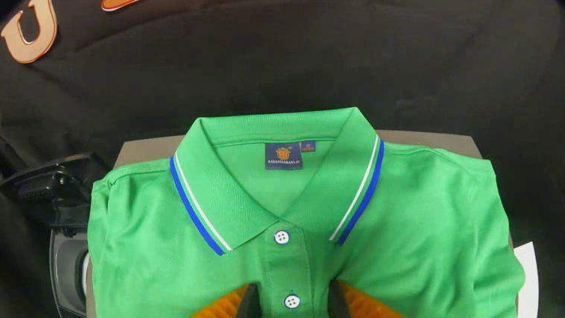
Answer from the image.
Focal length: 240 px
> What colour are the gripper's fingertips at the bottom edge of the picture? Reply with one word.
Orange
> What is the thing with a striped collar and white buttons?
A polo shirt
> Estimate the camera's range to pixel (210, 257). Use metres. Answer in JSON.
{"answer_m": 0.136}
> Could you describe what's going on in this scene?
A green polo shirt with blue and white stripes on its collar is laid out over a flat grey-brown surface, with black fabric behind it. Two gripper fingers with orange tips reach in from the bottom near the buttons. Some orange lettering is partly visible at the top left, and a black and grey device sits at the left edge.
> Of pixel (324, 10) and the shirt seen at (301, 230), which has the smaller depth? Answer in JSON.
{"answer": "shirt seen at (301, 230)"}
